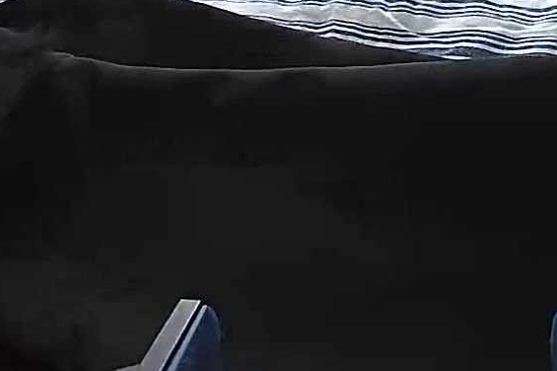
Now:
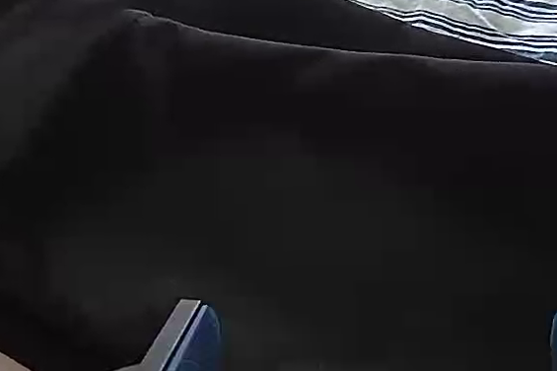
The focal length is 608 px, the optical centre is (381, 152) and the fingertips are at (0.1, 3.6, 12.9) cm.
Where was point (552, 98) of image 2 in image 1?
[464, 93]
